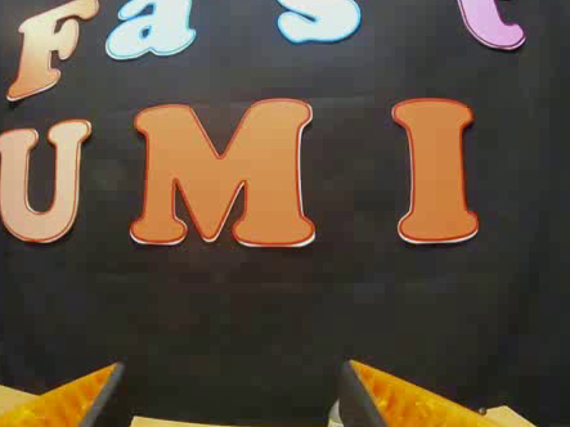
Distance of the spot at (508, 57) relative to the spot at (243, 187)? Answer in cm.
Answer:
about 70.5 cm
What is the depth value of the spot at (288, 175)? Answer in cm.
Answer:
about 83.3 cm
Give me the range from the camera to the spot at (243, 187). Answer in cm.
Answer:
about 84.2 cm
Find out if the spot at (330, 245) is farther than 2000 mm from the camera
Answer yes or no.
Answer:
no
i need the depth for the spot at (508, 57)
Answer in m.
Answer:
about 0.823 m
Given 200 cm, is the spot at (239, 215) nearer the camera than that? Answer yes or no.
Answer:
yes
